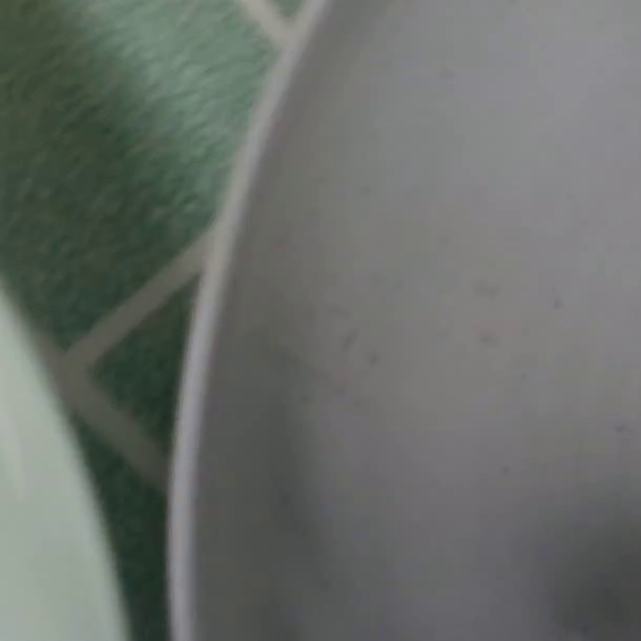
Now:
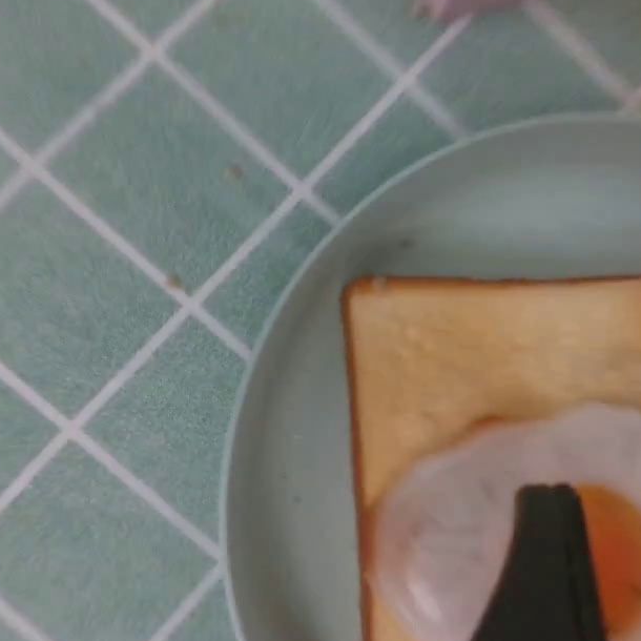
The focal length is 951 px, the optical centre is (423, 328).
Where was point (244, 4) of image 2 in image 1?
out of view
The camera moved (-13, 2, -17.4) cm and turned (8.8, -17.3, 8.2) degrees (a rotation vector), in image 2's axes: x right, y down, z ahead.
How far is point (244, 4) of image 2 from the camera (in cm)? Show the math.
Match in image 1: out of view, so can't triangulate
Depth ≈ 24.9 cm
